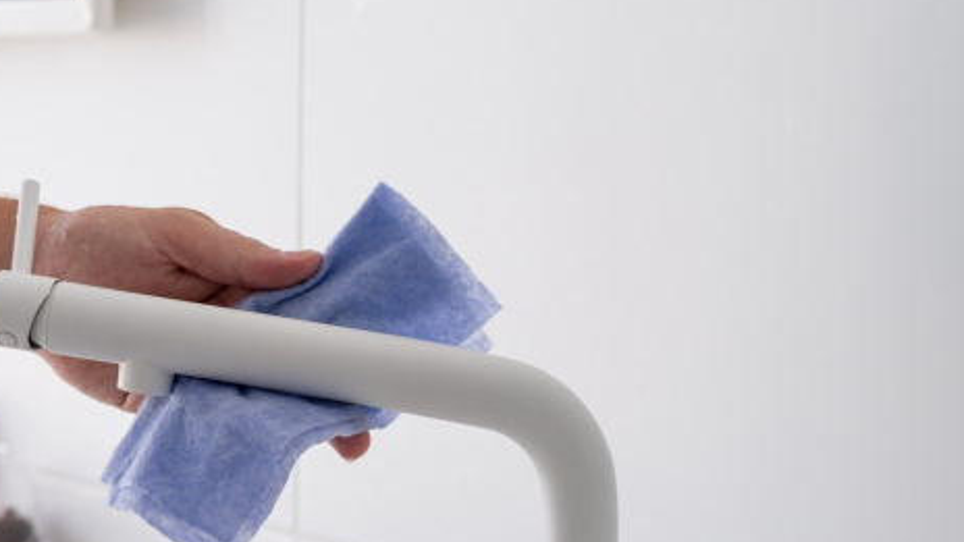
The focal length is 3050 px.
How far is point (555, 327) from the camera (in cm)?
162.7
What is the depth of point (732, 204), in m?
1.516
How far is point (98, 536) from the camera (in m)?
2.074
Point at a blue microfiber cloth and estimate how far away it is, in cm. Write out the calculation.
Pixel: (262, 428)
Edge pixels: (150, 524), (445, 241)
Span in pixels = √((445 - 150)² + (524 - 241)²) = 409 px
Physical span ≈ 18.1 cm
Depth = focal length · physical span / span in pixels = 3050 · 18.1 / 409 = 135.0 cm
